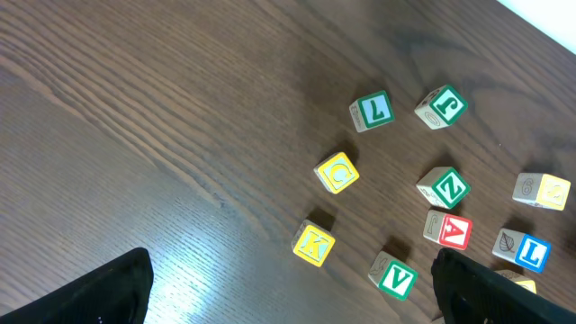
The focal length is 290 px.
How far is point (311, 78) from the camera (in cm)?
30.8
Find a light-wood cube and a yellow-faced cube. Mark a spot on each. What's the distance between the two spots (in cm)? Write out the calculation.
Light-wood cube: at (443, 185), depth: about 28.1 cm
Yellow-faced cube: at (337, 172), depth: about 27.5 cm
Offset across the image: about 10.5 cm
Depth offset = 28.1 - 27.5 = 0.6 cm
Total distance = sqrt(offset across the image^2 + depth offset^2) = sqrt(10.5^2 + 0.6^2) = 10.5 cm
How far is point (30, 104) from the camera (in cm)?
28.8
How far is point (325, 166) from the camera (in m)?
0.274
